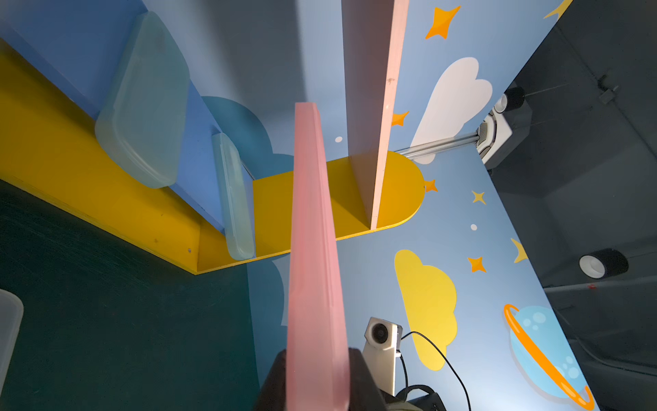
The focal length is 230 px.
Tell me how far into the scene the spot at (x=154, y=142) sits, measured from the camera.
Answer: 22.5 centimeters
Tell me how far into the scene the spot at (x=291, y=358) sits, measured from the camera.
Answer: 7.6 centimeters
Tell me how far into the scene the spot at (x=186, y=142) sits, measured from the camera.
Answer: 31.6 centimeters
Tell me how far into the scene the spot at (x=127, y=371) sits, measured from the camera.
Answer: 31.5 centimeters
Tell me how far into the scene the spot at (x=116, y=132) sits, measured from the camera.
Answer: 18.6 centimeters
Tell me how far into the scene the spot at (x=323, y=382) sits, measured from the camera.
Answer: 7.0 centimeters
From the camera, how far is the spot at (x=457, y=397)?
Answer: 68.4 centimeters
